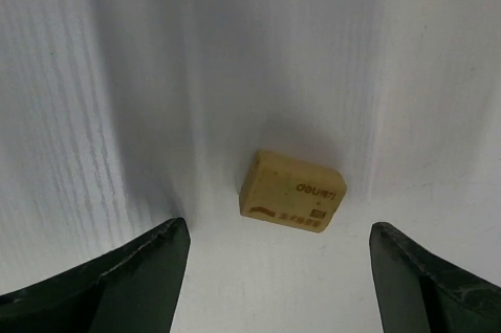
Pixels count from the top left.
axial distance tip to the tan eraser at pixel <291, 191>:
6 mm
